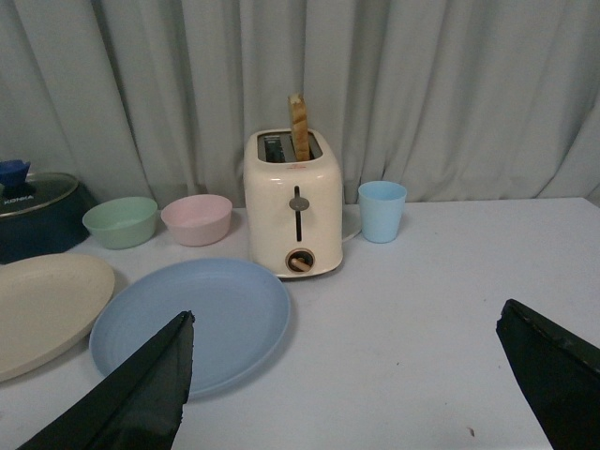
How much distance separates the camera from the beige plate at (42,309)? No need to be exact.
Around 49 cm

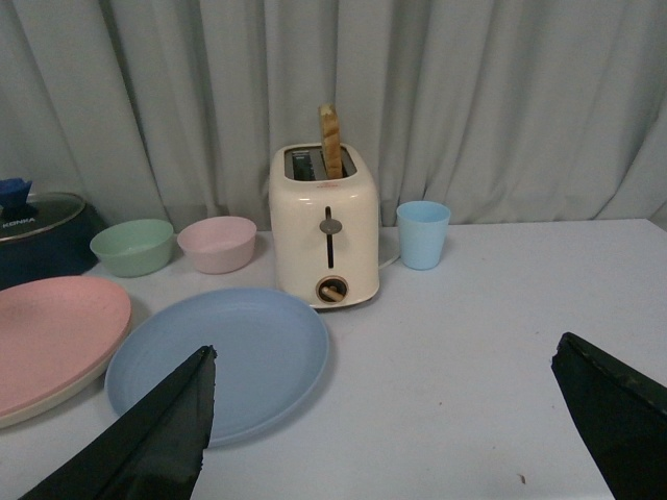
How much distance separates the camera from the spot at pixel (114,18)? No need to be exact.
Around 55 cm

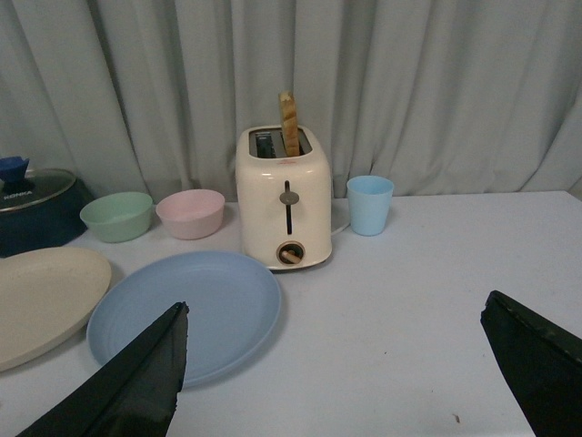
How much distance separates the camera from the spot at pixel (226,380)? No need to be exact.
Around 38 cm

